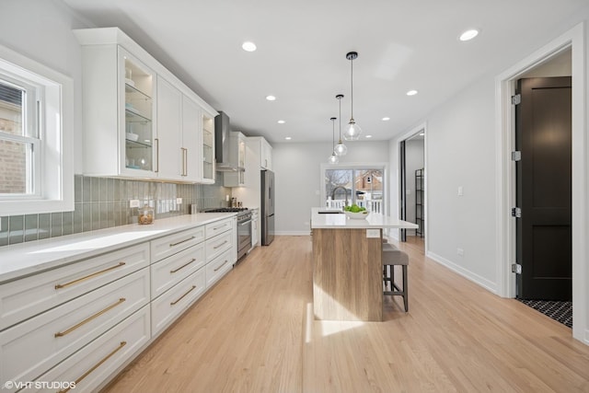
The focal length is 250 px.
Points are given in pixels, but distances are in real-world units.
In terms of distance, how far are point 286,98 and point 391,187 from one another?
4.04 metres

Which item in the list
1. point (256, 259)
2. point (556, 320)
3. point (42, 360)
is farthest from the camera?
point (256, 259)

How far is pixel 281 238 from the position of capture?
6.25 m

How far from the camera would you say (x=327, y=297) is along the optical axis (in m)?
2.26

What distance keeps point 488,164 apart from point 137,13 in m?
3.79

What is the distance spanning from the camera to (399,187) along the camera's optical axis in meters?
5.93

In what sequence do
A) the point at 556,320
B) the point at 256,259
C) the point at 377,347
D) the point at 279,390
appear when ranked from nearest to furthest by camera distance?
the point at 279,390 → the point at 377,347 → the point at 556,320 → the point at 256,259

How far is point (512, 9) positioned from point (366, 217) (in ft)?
6.71

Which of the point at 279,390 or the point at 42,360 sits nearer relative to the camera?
the point at 42,360

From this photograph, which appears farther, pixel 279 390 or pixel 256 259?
pixel 256 259

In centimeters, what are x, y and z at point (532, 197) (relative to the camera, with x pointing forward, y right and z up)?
(258, 248, -1)

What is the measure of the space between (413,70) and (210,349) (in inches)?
134

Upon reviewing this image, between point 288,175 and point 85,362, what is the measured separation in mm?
5743

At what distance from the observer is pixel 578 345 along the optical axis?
5.99ft

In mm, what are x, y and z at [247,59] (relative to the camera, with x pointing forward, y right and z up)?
(2578, -495, 1431)

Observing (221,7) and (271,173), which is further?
(271,173)

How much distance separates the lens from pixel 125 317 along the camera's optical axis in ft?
5.13

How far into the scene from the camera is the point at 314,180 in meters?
6.72

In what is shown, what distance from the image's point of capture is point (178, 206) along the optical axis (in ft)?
11.1

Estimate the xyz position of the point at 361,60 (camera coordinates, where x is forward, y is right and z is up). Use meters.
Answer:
(2.60, 0.70, 1.43)

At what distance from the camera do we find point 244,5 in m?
1.84

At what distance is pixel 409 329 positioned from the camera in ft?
6.82

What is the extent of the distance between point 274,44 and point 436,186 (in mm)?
3343
